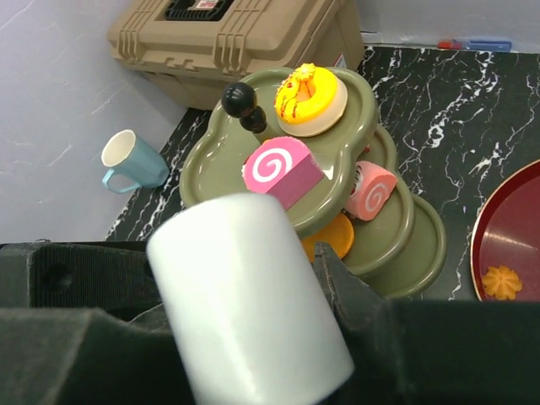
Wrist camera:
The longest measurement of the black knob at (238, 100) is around 4 cm.
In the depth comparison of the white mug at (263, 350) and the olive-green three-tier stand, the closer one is the white mug.
